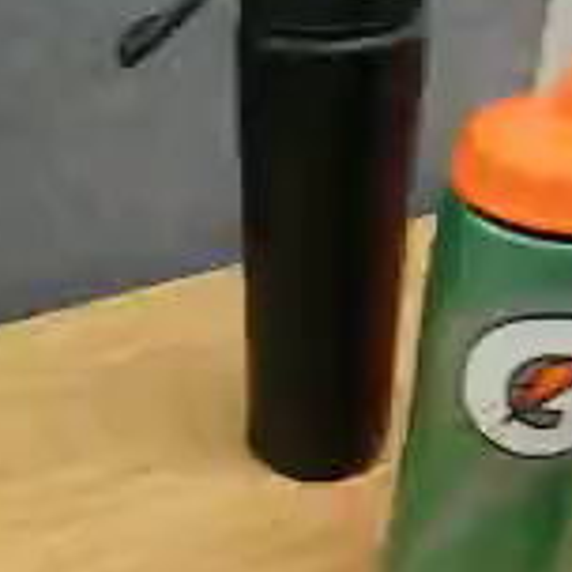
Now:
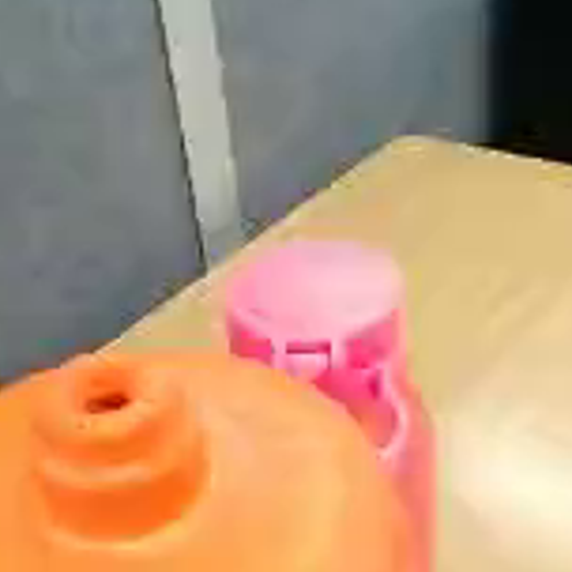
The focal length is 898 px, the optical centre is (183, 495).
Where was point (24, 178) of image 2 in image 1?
hidden
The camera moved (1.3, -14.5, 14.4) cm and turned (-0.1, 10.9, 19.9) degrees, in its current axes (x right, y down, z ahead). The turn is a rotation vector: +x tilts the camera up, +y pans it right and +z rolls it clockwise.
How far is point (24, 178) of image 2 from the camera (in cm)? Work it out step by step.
Same point in image 1: hidden, so can't triangulate
Depth by eye ~ 49.5 cm
